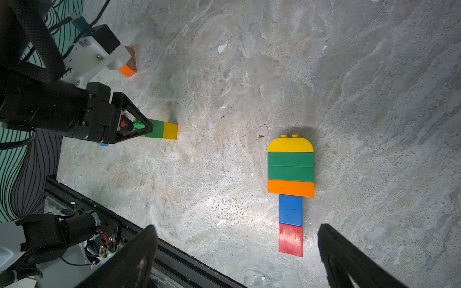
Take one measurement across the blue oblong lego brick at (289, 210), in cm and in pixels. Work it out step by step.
Physical size ≈ 3.1 cm
Edges: (278, 210), (301, 210)
Size in pixels = 301 - 278 = 23 px
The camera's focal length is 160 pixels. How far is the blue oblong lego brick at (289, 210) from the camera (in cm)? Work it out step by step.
Depth = focal length · physical size / size in pixels = 160 · 3.1 / 23 = 21.6 cm
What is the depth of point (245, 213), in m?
0.289
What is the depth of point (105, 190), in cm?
43.8
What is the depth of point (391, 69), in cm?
22.4
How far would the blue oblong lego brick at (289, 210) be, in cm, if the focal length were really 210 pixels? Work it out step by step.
Depth = focal length · physical size / size in pixels = 210 · 3.1 / 23 = 28.3 cm
